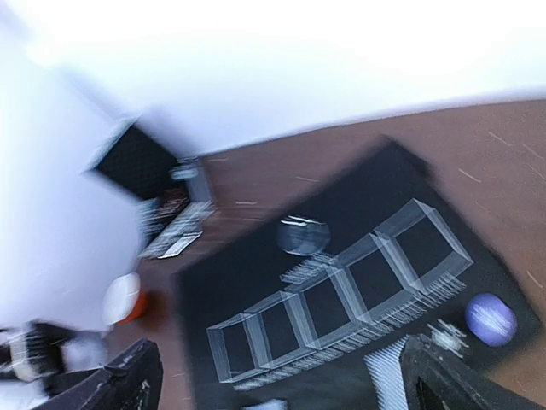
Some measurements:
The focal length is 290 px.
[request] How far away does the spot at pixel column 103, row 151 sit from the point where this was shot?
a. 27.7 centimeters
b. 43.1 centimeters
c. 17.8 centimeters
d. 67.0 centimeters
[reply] d. 67.0 centimeters
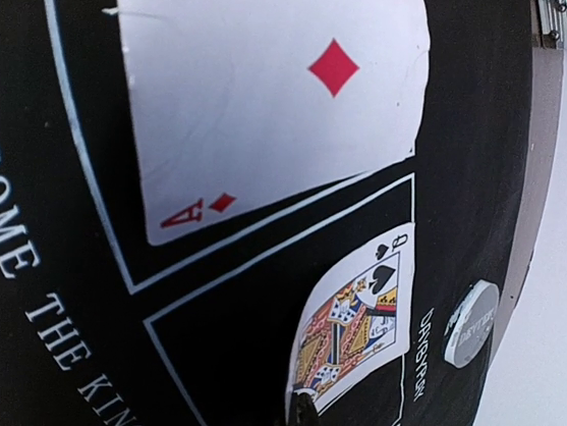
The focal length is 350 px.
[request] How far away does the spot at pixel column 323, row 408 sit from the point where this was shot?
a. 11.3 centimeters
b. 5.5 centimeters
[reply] a. 11.3 centimeters
